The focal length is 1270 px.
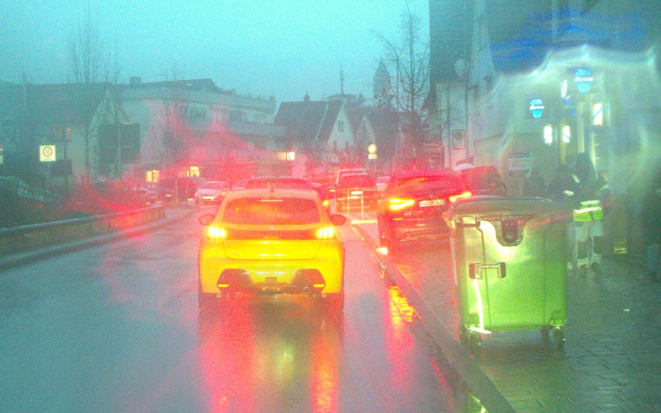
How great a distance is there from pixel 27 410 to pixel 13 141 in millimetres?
61830

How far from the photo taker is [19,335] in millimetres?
12373

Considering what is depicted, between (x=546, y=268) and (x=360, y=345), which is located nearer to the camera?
(x=546, y=268)

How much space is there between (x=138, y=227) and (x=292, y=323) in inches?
969

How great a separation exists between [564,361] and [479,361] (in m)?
0.74

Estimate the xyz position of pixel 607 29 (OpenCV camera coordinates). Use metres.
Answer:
(5.40, -3.43, 24.84)

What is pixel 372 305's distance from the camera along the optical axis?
14173mm

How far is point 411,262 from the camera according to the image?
23224 millimetres

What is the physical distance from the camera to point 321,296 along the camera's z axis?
1413cm

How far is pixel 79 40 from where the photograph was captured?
38.5 meters

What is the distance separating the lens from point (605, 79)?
23420mm

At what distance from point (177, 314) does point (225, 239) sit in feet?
3.27

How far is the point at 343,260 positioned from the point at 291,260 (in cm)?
60

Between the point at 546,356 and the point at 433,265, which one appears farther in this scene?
the point at 433,265

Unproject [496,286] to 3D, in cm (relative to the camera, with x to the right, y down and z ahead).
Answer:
(140, 67, 1073)

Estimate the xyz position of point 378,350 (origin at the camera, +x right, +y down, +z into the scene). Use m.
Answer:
(0.44, 1.30, 11.55)

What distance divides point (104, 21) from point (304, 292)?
2615 centimetres

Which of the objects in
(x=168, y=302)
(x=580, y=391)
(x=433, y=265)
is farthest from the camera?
(x=433, y=265)

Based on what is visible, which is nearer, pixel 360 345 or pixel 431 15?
pixel 360 345

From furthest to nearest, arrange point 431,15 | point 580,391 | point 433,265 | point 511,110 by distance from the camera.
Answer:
point 511,110 → point 431,15 → point 433,265 → point 580,391

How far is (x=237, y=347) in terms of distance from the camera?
14.1 m

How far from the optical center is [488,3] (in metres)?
48.6

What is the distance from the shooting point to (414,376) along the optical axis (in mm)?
10181
